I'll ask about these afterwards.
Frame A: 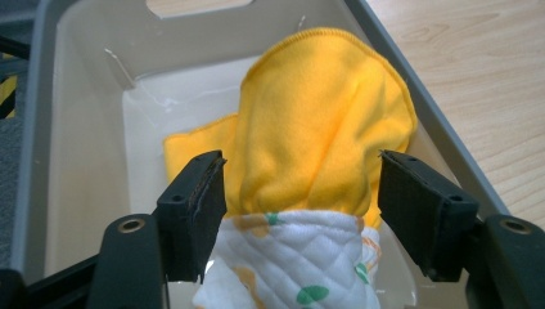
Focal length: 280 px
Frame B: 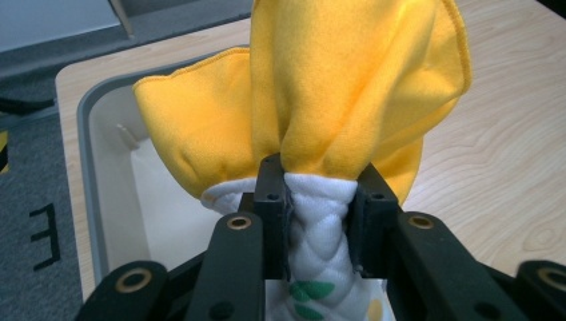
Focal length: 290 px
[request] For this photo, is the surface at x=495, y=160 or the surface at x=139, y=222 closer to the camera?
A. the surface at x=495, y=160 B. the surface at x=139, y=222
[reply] B.
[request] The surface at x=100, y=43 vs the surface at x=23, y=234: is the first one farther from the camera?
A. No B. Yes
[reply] B.
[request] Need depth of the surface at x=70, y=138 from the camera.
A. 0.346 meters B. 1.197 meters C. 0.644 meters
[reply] A.
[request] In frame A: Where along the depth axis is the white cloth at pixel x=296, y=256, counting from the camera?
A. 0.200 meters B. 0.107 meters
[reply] B.
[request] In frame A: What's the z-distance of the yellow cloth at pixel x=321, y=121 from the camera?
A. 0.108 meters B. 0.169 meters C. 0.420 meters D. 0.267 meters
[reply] A.
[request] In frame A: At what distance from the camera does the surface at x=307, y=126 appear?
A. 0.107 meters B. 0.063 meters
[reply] A.
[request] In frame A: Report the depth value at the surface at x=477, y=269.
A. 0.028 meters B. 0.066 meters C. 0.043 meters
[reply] B.
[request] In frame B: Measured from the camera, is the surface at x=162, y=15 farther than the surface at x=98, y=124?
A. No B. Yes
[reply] B.
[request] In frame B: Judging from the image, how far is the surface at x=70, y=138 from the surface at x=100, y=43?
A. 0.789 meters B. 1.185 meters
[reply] B.
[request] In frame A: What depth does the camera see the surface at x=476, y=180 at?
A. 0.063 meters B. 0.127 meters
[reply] B.
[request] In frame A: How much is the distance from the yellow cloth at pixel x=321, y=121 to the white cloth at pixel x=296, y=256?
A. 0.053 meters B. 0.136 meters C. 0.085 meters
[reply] A.
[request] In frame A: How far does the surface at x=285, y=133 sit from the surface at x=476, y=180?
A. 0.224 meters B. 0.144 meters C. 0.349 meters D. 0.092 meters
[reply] D.
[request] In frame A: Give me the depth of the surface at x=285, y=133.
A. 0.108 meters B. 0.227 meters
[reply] A.
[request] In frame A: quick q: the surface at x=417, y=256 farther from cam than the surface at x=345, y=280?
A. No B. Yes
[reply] A.
